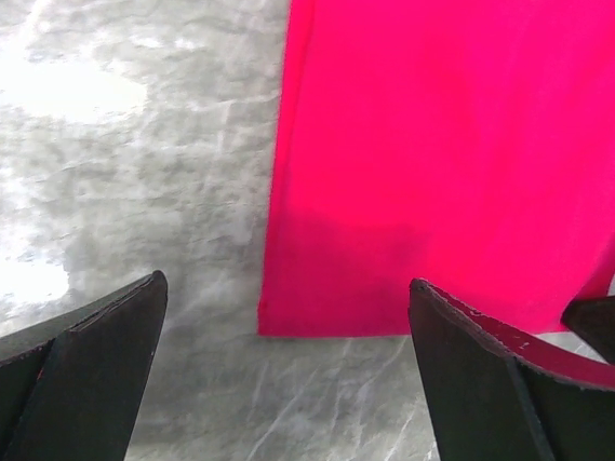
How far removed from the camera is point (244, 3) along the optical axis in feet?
0.552

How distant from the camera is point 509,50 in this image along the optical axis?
8.03 inches

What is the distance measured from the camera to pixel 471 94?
200mm

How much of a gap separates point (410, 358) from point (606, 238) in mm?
134

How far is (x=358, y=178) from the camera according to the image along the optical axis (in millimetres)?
190

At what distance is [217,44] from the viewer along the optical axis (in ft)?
0.546

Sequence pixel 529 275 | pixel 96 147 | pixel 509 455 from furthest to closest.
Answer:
pixel 529 275, pixel 96 147, pixel 509 455

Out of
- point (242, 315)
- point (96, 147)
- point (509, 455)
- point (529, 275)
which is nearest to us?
point (509, 455)

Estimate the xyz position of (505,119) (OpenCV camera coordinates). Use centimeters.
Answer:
(9.8, -5.5, 21.0)

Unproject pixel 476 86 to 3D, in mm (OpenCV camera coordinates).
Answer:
(80, -68, 200)

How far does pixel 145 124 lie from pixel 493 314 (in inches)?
7.64

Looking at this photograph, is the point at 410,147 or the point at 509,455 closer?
the point at 509,455

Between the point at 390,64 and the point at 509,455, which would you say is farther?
the point at 390,64

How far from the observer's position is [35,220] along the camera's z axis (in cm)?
15.2

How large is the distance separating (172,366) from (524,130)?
203 millimetres

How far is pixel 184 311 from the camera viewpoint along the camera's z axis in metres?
0.174

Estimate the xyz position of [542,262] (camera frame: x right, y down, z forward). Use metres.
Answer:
(0.127, 0.018, 0.229)

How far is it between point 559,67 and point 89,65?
0.219 metres

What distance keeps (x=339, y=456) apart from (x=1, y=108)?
208 mm

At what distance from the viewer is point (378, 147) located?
191 millimetres

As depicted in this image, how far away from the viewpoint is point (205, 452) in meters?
0.185

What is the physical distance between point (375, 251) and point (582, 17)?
0.161 m

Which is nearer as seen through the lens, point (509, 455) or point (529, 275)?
point (509, 455)
